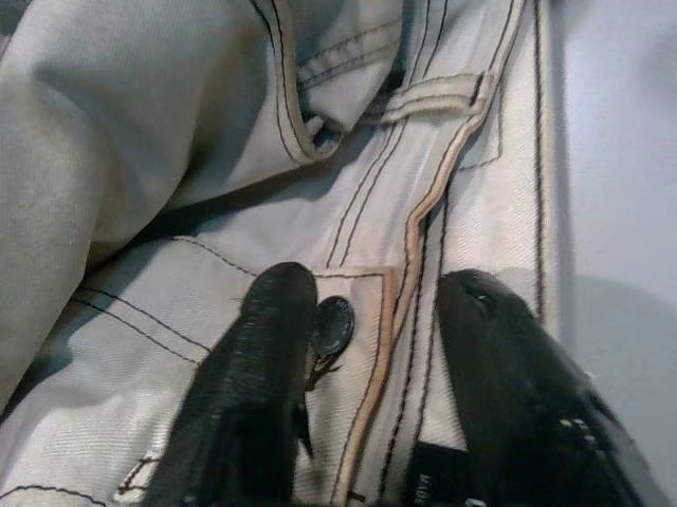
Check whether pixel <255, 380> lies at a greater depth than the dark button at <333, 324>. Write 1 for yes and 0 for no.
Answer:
0
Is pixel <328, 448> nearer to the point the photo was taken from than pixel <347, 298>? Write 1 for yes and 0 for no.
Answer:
1
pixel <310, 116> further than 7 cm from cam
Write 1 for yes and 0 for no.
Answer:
1
